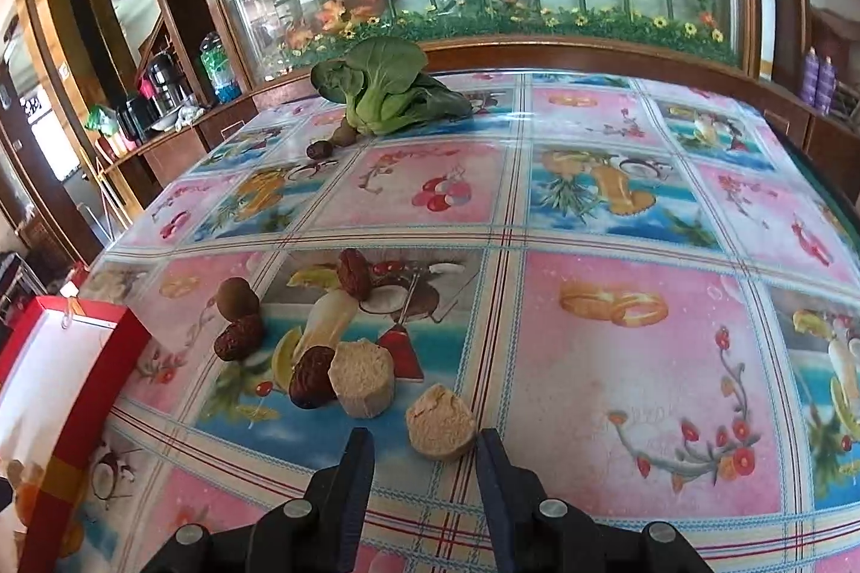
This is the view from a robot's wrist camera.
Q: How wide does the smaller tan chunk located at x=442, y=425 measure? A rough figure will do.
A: I'd put it at 24 millimetres.
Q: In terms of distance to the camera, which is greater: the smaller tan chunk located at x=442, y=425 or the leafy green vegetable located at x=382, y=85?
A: The leafy green vegetable is more distant.
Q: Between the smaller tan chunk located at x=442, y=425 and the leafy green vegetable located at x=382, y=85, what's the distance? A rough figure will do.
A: About 304 millimetres.
